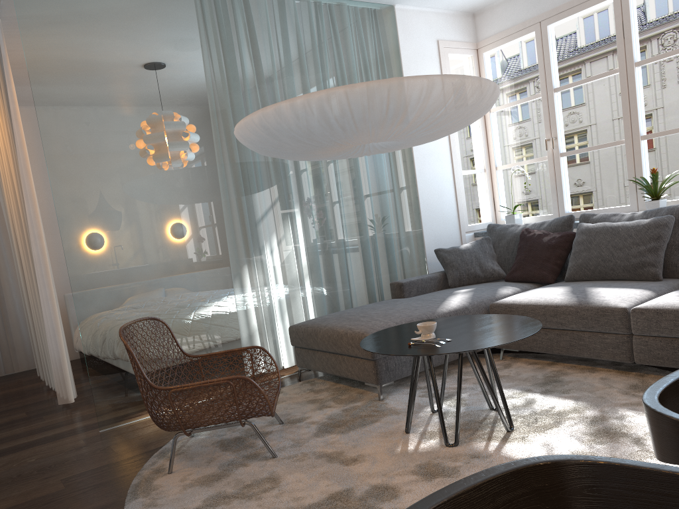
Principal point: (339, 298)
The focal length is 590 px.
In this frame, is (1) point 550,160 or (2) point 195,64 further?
(1) point 550,160

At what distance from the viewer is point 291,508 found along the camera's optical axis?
224cm

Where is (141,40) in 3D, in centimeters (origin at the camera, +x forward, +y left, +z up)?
(373, 126, 164)

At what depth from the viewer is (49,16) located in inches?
135

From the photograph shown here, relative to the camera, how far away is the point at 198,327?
157 inches

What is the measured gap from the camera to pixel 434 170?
516 centimetres

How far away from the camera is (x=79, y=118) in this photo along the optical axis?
11.6ft

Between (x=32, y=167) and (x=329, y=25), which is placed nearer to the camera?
(x=329, y=25)

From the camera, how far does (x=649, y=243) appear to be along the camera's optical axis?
3.64 m

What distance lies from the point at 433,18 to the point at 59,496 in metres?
4.65

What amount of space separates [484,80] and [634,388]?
1.72 m

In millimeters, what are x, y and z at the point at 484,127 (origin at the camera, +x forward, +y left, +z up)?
(5499, -1359, 1604)

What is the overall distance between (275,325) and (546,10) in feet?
11.1

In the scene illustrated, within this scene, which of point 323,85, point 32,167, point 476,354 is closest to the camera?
point 476,354

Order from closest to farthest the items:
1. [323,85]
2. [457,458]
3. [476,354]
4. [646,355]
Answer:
[457,458] → [476,354] → [646,355] → [323,85]

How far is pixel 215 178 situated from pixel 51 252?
336 centimetres

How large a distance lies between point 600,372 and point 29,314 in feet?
15.3

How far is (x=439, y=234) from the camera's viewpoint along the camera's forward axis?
5.21 m

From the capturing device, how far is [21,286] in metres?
5.48

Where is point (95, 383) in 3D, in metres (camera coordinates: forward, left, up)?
(3.61, 1.50, -0.52)

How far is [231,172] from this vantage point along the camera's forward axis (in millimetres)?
4090

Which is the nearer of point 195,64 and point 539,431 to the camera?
point 539,431

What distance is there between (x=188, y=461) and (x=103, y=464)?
513 mm
